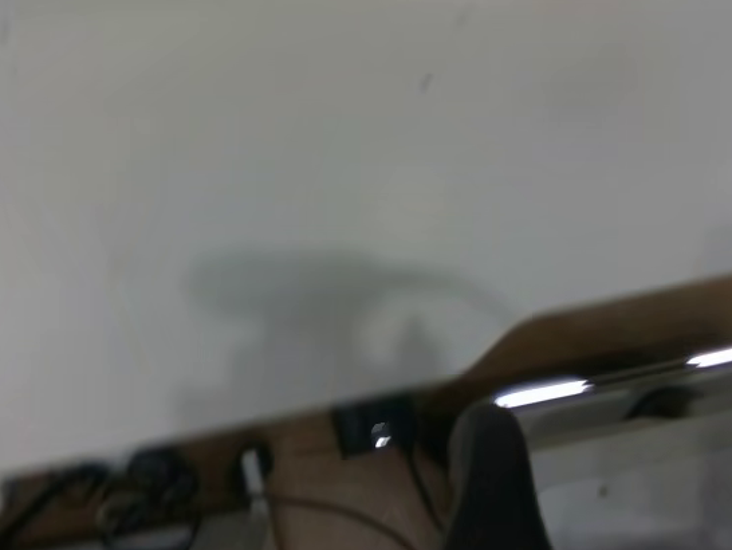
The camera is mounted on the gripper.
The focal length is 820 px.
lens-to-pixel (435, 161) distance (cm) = 42
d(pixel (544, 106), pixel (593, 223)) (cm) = 7
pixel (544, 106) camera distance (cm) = 42
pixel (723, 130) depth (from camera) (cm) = 43
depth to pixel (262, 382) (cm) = 42
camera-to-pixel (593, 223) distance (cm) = 43
